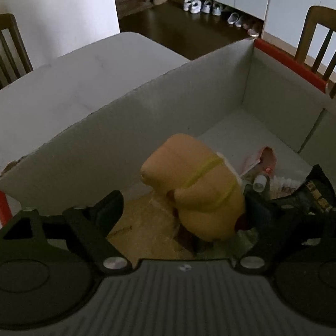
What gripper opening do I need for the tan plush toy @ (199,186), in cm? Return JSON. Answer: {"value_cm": 4}
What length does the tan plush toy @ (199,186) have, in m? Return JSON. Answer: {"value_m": 0.06}
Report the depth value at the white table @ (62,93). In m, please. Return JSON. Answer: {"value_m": 0.34}
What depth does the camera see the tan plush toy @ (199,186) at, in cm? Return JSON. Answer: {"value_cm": 12}
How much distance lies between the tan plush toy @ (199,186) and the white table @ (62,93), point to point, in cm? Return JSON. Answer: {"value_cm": 31}
